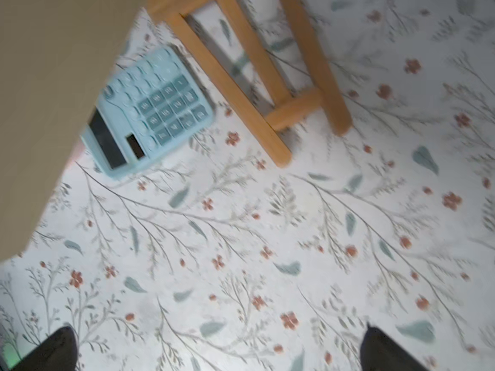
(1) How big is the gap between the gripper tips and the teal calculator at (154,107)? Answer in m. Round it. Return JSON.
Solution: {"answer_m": 0.30}
